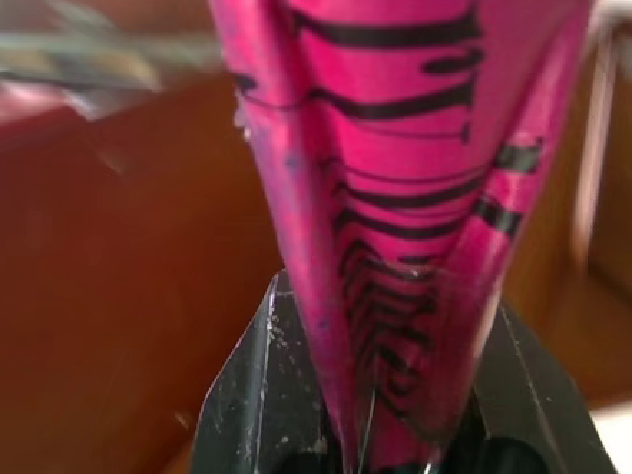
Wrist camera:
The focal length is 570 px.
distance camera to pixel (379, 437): 7 cm
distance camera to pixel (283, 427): 6 cm
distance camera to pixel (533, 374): 7 cm
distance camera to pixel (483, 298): 6 cm
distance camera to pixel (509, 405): 6 cm
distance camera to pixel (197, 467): 6 cm
